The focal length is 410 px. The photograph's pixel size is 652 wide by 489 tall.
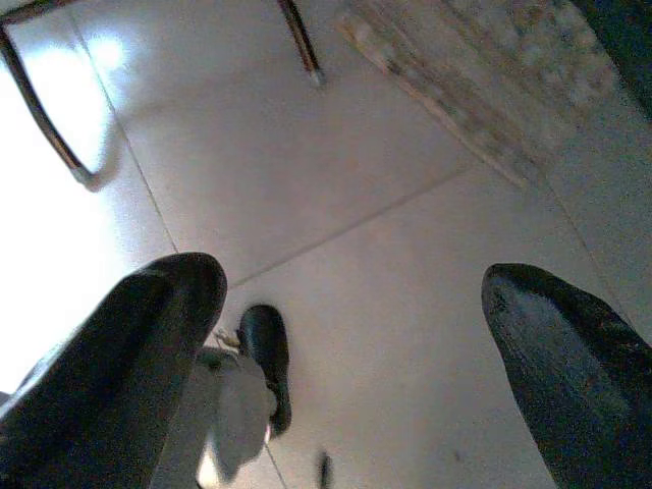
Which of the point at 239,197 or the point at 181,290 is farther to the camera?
the point at 239,197

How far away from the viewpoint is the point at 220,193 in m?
0.636

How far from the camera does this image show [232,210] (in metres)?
0.635

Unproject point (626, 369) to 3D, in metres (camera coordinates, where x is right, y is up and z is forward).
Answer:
(0.043, -0.019, 0.059)

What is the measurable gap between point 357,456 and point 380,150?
0.463 m

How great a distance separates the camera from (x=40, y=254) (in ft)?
2.050

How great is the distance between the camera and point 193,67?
0.650m

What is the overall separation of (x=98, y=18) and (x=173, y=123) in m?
0.217

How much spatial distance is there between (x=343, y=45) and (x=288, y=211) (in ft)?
0.928

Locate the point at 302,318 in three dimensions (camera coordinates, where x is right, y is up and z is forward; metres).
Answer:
(-0.037, -0.119, 0.625)

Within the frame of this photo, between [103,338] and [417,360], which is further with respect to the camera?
[417,360]

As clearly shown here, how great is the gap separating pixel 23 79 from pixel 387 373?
0.676m

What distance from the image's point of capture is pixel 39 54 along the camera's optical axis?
2.162 feet

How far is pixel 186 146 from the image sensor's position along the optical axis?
25.18 inches

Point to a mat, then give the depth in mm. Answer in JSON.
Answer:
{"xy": [480, 92], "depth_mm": 657}

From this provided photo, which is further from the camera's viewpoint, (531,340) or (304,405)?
(304,405)

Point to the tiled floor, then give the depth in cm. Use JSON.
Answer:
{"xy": [336, 184], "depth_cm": 64.3}

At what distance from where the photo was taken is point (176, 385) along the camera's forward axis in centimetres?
7.9

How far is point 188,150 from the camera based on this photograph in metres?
0.639
